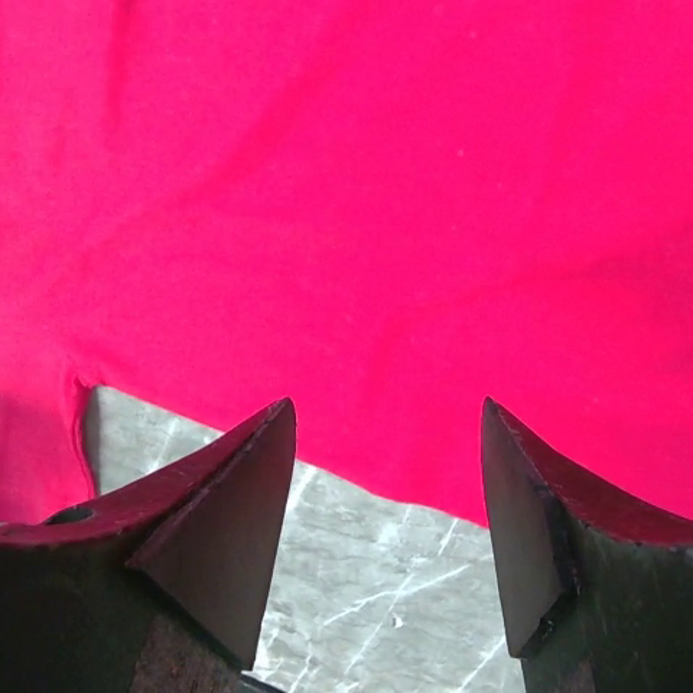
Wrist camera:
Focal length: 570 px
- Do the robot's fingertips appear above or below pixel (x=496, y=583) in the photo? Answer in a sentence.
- The robot's fingertips appear above pixel (x=496, y=583) in the photo.
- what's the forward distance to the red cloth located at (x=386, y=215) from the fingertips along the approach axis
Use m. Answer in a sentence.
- The gripper's remaining advance to be level with the red cloth located at (x=386, y=215) is 0.126 meters.
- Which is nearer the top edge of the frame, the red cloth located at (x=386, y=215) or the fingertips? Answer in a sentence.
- The red cloth located at (x=386, y=215) is closer to the top edge than the fingertips.
